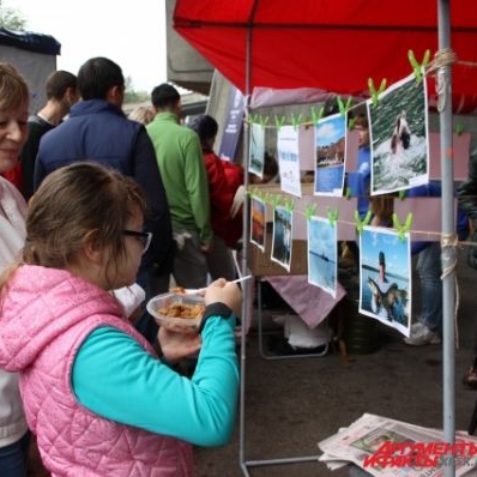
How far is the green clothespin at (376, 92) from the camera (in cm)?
166.1
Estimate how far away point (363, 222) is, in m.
1.762
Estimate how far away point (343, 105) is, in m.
1.952
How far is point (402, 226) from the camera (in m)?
1.527
